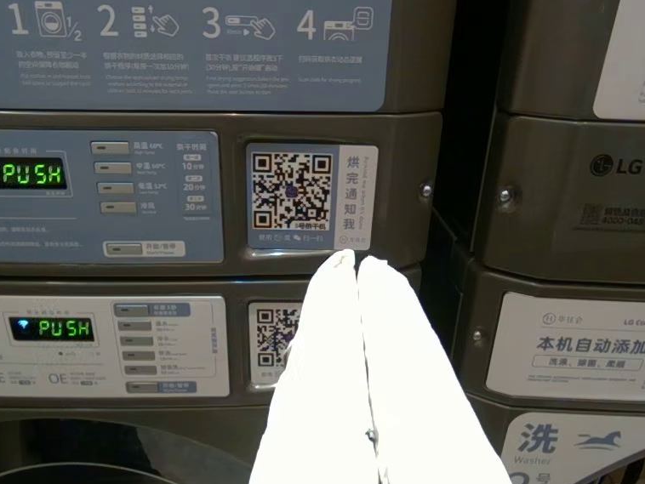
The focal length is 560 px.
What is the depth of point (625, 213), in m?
0.44
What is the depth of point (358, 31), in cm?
38.4
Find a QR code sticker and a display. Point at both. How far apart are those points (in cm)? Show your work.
QR code sticker: at (291, 174), depth ≈ 43.1 cm
Display: at (0, 172), depth ≈ 41.5 cm
Offset in the image plane ≈ 21.5 cm
Depth offset = 43.1 − 41.5 = 1.6 cm
Straight-line distance = √(offset in the image plane² + depth offset²) = √(21.5² + 1.6²) = 21.6 cm
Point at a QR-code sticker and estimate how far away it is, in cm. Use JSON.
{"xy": [272, 316], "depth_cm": 48.9}
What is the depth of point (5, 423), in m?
0.55
